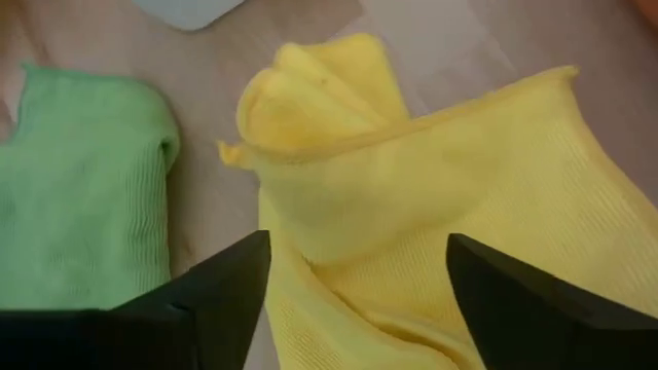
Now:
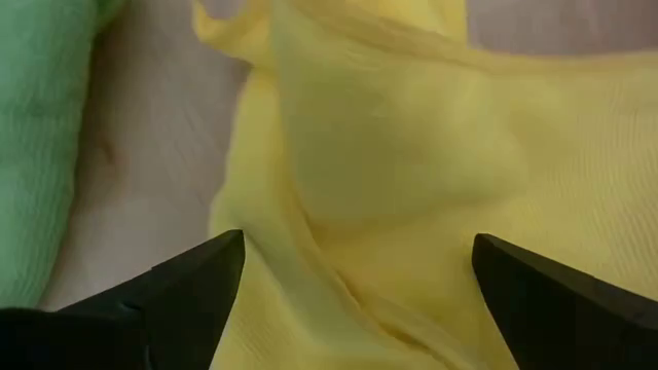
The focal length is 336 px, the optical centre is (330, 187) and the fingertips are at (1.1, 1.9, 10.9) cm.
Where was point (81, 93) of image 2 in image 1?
[165, 215]
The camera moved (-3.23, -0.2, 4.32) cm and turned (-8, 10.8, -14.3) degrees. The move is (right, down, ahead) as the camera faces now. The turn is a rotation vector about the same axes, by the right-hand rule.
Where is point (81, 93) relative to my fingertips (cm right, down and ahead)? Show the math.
Same point in image 1: (165, 215)
Lens distortion: small, but the parallax is too slight for a reliable depth
Depth by eye: about 11.5 cm
Right of the camera = (x - centre x) * depth / focal length = (81 - 330) * 11.5 / 336 = -8.5 cm
Down from the camera = (y - centre y) * depth / focal length = (93 - 187) * 11.5 / 336 = -3.2 cm
From the fingertips = (right, down, depth) - fingertips = (-8.5, -3.2, 11.5) - (1.1, 1.9, 10.9) = (-9.6, -5.1, 0.6) cm
Would the fingertips close on that exact spot? no
